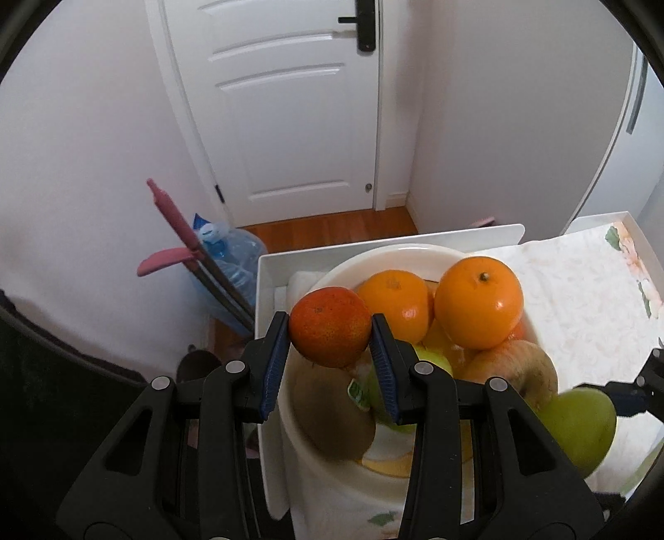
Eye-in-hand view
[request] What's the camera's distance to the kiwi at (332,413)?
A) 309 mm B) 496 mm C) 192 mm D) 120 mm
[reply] D) 120 mm
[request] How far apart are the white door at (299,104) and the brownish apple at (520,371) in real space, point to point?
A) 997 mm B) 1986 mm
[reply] A) 997 mm
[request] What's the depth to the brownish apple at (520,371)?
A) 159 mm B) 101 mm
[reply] B) 101 mm
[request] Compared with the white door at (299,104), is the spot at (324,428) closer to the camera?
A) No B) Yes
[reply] B) Yes
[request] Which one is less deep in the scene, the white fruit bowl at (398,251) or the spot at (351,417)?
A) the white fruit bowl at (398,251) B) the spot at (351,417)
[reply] B) the spot at (351,417)
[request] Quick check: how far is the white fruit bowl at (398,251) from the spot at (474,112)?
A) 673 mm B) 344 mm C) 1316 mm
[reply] A) 673 mm
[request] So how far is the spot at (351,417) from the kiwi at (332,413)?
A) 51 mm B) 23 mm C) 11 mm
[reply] C) 11 mm
